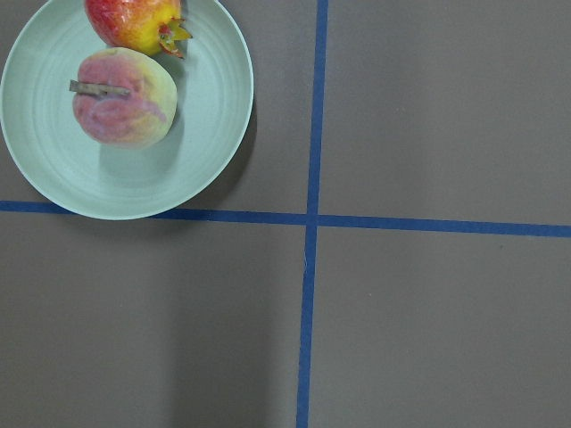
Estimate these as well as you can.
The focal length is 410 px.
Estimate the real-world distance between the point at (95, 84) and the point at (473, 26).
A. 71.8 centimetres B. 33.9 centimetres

B

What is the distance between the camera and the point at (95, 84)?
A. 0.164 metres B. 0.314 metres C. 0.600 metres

B

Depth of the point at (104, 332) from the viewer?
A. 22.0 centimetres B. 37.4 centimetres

B

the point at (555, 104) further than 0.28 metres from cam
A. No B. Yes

B

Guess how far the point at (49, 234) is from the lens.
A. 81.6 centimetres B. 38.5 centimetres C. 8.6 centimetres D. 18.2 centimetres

B

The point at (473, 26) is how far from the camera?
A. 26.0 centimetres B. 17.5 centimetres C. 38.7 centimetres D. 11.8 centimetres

C

